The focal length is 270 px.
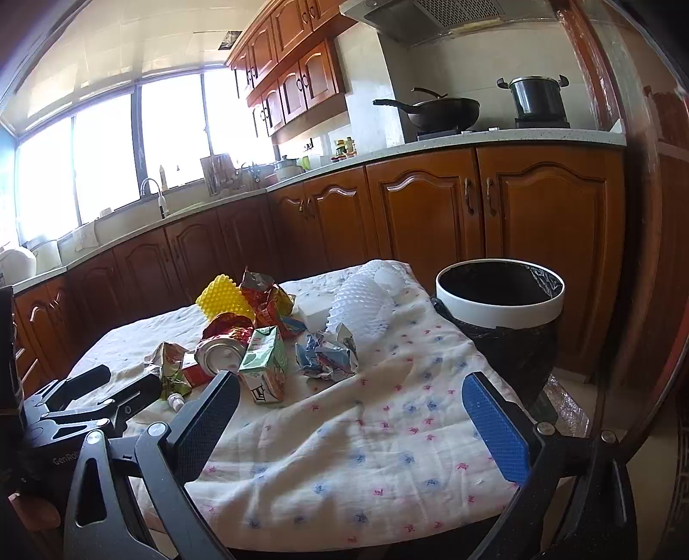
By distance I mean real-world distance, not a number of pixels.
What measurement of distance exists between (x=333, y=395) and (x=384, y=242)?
0.894 meters

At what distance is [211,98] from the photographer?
1660 millimetres

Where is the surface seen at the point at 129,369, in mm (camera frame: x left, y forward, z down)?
(405, 349, 135)

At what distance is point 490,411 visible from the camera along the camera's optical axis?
7.9 cm

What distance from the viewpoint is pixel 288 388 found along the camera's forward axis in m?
0.274

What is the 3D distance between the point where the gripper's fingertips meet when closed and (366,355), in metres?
0.177

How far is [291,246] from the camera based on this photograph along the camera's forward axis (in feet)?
5.316

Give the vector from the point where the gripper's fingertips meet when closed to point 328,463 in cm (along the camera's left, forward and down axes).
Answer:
(1.8, 4.8, 9.4)

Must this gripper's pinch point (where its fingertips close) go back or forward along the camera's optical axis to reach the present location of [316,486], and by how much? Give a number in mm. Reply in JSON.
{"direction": "forward", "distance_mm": 28}

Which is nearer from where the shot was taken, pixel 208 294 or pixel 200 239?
pixel 208 294

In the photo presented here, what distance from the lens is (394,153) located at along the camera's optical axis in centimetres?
82.7

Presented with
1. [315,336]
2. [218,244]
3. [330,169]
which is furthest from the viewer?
[218,244]

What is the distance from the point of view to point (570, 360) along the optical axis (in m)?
0.632

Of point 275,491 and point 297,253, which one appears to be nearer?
point 275,491

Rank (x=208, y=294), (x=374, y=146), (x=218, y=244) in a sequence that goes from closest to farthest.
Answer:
(x=208, y=294) → (x=374, y=146) → (x=218, y=244)

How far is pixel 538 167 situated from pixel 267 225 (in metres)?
1.551

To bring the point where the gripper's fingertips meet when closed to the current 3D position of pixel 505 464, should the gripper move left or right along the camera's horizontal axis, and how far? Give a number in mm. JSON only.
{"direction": "right", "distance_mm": 49}

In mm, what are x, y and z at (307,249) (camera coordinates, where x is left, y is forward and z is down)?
(246, 1503, -268)

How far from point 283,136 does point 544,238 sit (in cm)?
210.8

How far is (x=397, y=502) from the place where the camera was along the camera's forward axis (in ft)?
0.454

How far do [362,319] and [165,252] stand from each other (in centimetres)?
147.7

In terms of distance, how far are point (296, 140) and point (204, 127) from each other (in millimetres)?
860

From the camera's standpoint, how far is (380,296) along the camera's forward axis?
328mm

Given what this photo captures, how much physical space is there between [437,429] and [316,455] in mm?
100

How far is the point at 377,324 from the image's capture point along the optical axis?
12.78 inches

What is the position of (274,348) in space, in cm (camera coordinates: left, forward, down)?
(8.3, 28.2, 5.8)

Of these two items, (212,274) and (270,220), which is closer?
(212,274)
